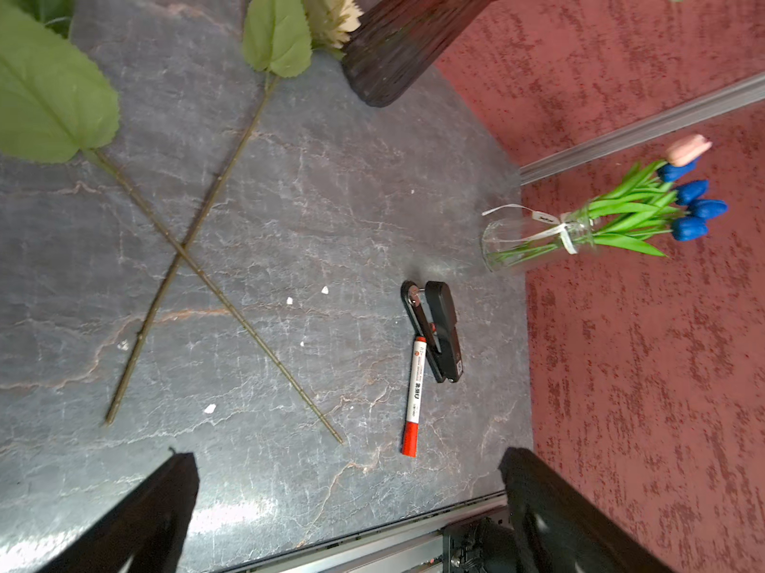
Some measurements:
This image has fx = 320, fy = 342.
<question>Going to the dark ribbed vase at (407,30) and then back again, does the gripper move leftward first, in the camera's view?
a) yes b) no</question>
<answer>b</answer>
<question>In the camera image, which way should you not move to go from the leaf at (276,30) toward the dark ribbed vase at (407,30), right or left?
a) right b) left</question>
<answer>b</answer>
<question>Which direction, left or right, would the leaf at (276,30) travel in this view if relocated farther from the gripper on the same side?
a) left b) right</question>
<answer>a</answer>
